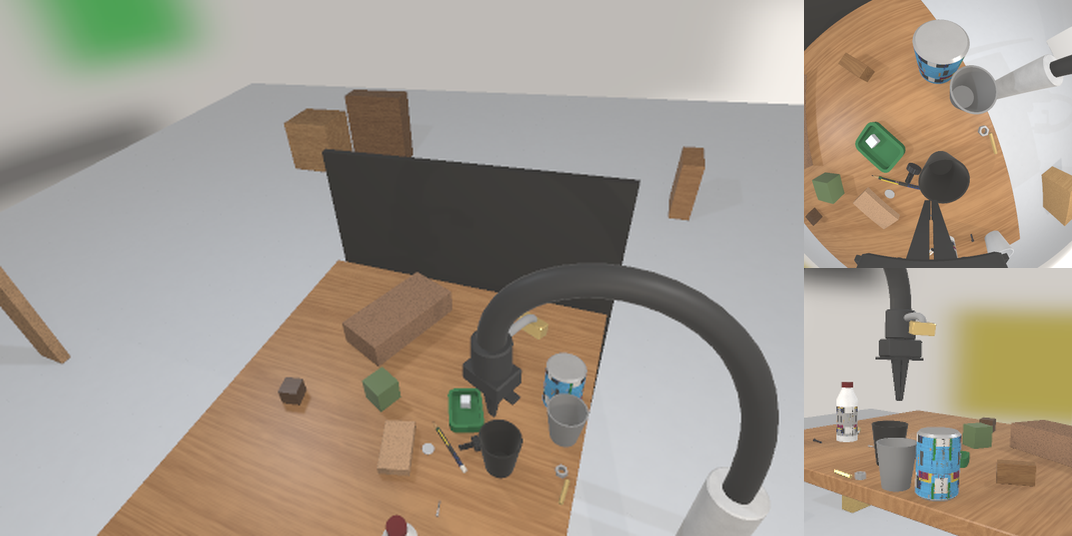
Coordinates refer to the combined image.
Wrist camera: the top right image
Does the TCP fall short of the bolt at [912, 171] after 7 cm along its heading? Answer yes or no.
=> Yes.
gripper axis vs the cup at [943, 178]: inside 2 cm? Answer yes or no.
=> No.
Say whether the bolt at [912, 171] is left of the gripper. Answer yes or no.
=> Yes.
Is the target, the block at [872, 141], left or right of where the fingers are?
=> Left.
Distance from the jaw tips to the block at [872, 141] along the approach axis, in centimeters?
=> Around 11.5 cm.
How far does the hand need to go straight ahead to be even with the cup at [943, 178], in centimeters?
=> Around 11.6 cm.
